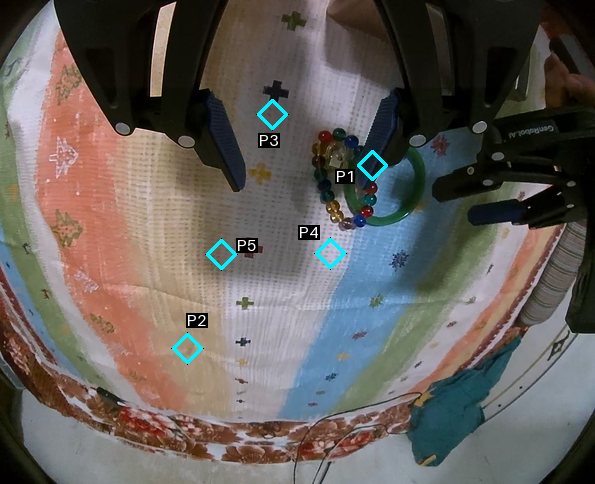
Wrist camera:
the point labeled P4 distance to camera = 19 cm.
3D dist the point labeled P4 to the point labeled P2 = 20 cm.
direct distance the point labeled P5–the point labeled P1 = 13 cm.
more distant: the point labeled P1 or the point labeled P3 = The point labeled P3.
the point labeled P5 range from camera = 18 cm.
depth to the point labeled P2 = 23 cm.
